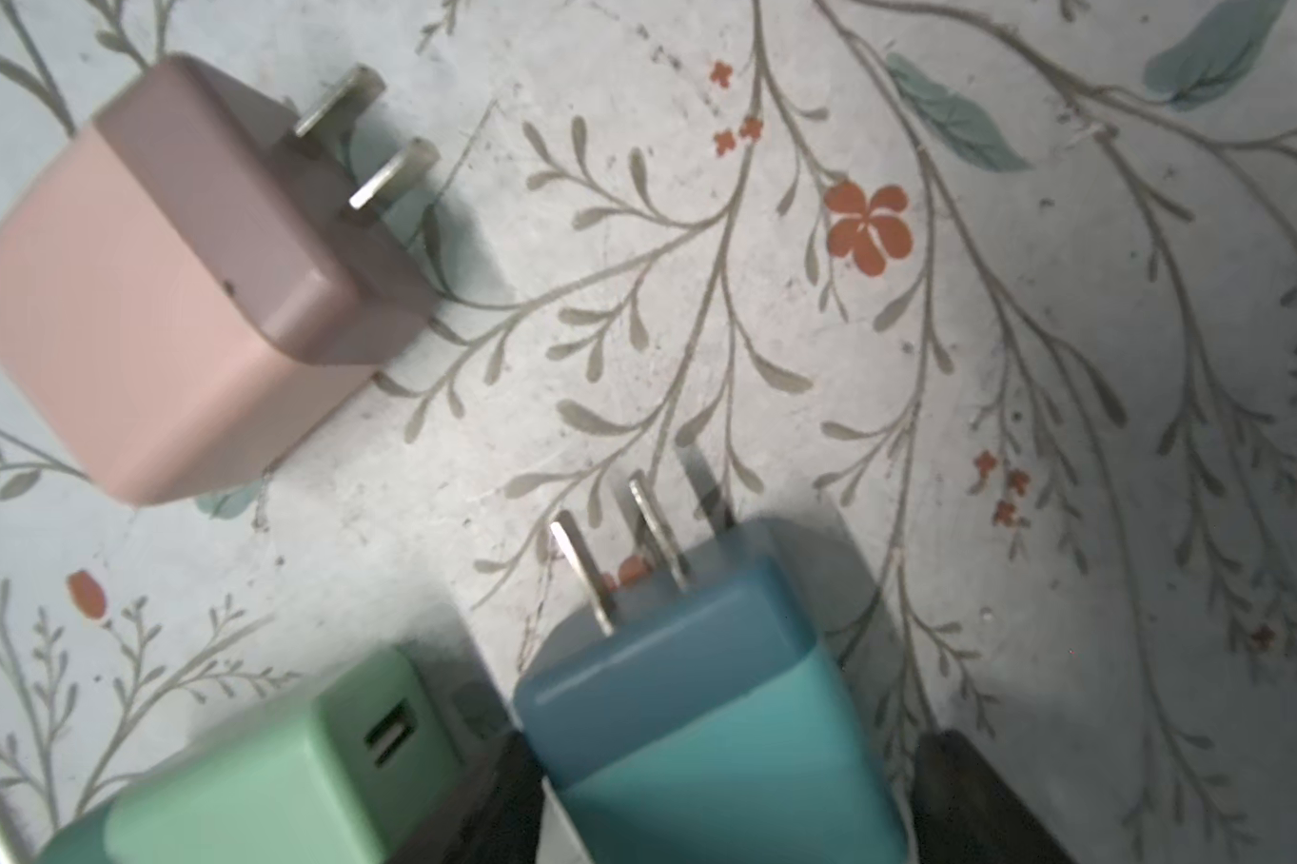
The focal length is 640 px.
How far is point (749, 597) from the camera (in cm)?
8.4
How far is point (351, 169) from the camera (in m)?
0.109
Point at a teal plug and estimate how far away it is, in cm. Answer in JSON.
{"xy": [696, 733], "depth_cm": 8.4}
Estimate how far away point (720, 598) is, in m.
0.084
